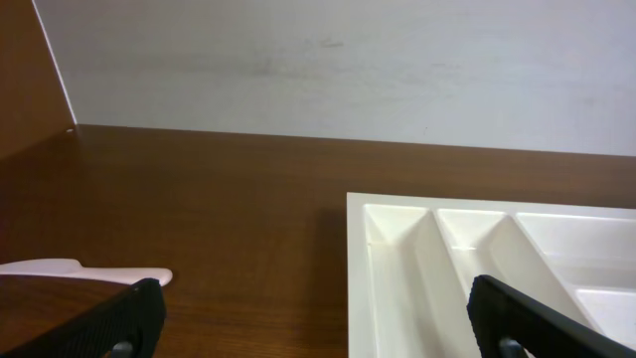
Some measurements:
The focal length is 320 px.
Projected onto the approach axis, the distance from the fingertips to the white plastic utensil at <56, 268> comes to 0.177 m.
